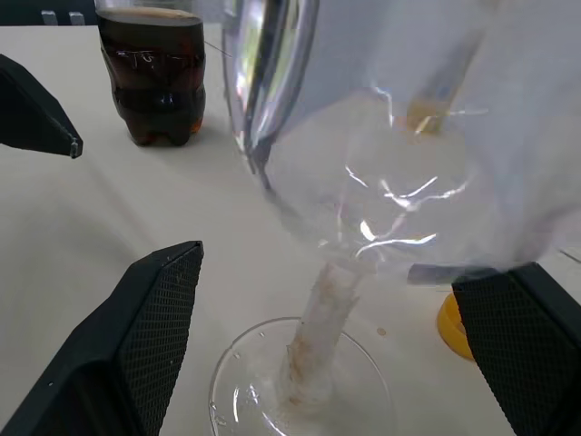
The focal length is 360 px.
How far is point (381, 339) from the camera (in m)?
0.172
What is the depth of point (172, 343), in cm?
7.8
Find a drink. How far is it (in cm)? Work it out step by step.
Location: (152, 45)
Opposite edges: (110, 76), (202, 76)
Span in the image = 202 - 110 = 92 px
Actual span ≈ 6.8 cm
Depth = focal length · actual span / span in the image = 360 · 6.8 / 92 = 26.6 cm
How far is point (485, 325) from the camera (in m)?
0.080
